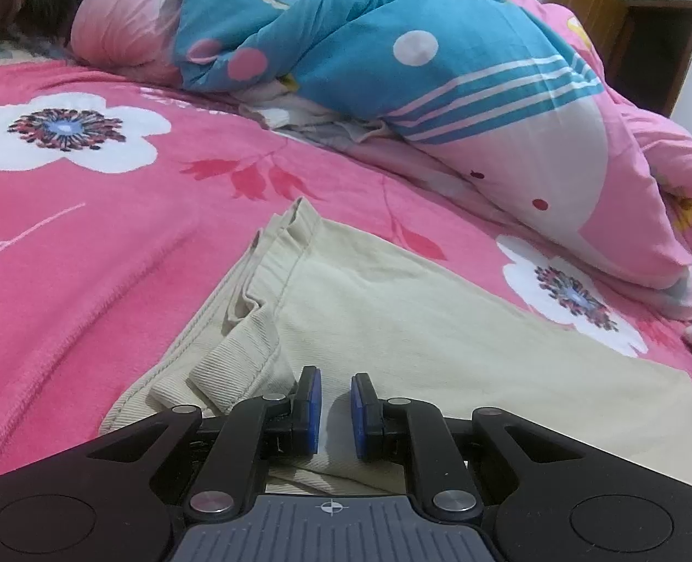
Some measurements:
What's the z-distance of the spot at 576,141 from the camera?
(A) 10.6cm
(B) 42.5cm
(C) 5.3cm
(D) 21.2cm
=> (B) 42.5cm
Say the depth of the spot at 342,147.
(A) 19.6cm
(B) 57.8cm
(C) 33.7cm
=> (B) 57.8cm
Need depth of the spot at 93,256 from the camera.
(A) 19.1cm
(B) 13.4cm
=> (A) 19.1cm
